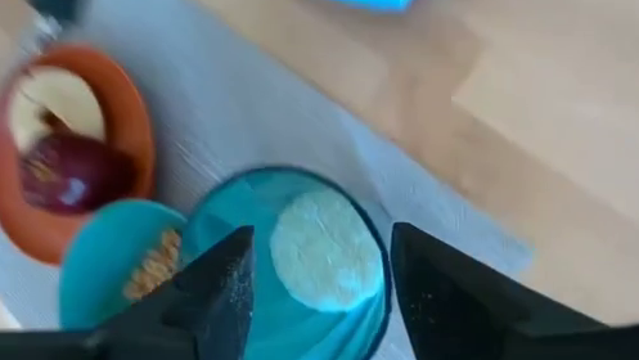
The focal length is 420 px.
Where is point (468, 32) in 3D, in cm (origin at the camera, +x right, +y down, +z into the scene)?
(10.0, -10.0, 28.9)

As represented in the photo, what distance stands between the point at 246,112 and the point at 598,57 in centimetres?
24.0

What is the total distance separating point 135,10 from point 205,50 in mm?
88

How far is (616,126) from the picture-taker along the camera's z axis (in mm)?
266

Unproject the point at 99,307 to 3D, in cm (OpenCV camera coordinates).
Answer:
(-17.0, 9.9, 31.0)

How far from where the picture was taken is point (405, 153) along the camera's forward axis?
29.9cm

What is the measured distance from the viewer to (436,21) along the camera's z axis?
0.295 metres

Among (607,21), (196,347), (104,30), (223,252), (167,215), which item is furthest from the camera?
(104,30)

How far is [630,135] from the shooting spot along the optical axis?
26.4 centimetres

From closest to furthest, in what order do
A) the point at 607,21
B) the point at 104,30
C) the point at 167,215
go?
the point at 607,21 < the point at 167,215 < the point at 104,30

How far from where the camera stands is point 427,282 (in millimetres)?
88

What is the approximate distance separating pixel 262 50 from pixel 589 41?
0.222 metres

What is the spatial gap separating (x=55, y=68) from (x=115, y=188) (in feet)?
0.462

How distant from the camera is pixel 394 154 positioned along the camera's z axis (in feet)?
0.989

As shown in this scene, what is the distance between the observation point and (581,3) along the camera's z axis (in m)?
0.271

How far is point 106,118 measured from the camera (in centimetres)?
35.5

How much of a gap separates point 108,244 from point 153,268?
40mm

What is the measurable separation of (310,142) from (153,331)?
0.268 meters

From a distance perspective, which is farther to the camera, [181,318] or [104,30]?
[104,30]

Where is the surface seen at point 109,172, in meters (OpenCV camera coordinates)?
(-0.167, -0.006, 0.318)

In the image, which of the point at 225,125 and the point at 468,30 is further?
the point at 225,125

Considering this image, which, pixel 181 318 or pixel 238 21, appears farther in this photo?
pixel 238 21

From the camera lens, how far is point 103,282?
0.316 metres
